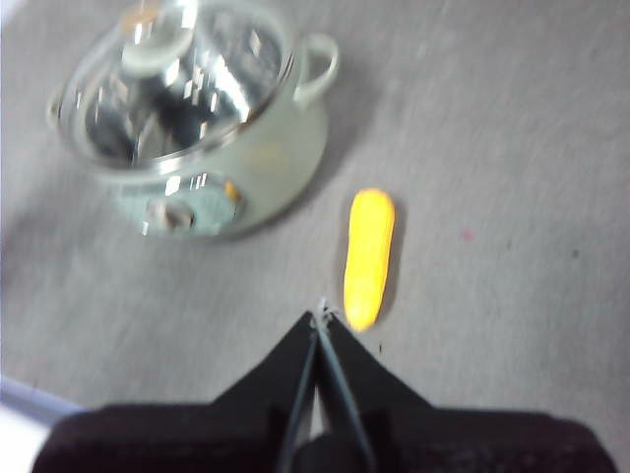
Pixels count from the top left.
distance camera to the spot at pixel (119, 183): 36 centimeters.
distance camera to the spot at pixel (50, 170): 59 centimeters.
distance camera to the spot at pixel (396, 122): 49 centimeters.
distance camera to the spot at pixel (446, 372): 36 centimeters.
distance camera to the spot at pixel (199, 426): 5 centimeters.
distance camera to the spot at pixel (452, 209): 43 centimeters.
